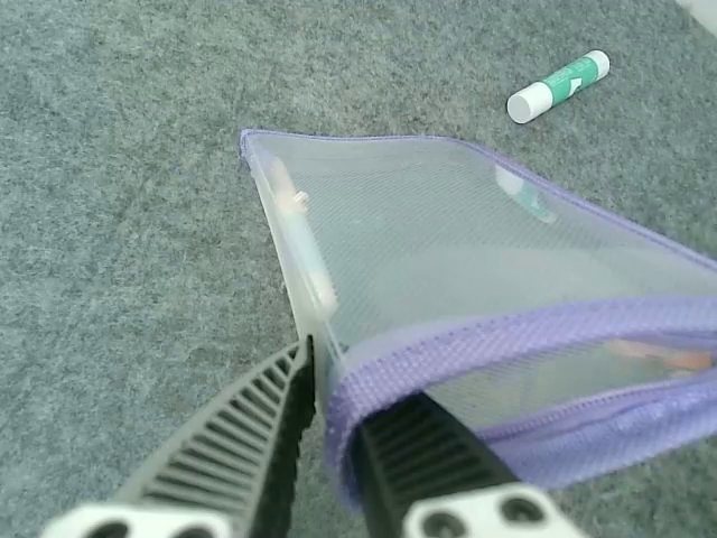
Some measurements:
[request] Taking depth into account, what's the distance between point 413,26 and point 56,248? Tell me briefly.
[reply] Looks like 25.2 centimetres.
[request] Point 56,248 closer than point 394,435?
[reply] No.
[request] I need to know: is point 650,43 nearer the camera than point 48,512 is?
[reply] No.
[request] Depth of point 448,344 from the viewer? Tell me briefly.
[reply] I'd say 10.2 centimetres.
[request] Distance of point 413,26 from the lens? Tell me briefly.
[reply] Estimated at 33.5 centimetres.
